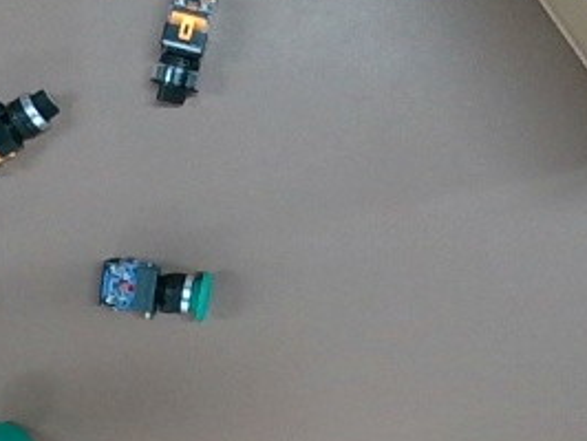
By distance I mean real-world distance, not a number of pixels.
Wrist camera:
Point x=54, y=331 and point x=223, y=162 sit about 18.4cm from each other.
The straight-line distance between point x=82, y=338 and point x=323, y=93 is 25.7cm.
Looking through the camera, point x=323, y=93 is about 63.0cm away.
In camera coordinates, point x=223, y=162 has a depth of 63.1cm.
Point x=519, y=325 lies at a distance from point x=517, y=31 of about 21.6cm.
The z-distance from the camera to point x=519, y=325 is 66.0cm.
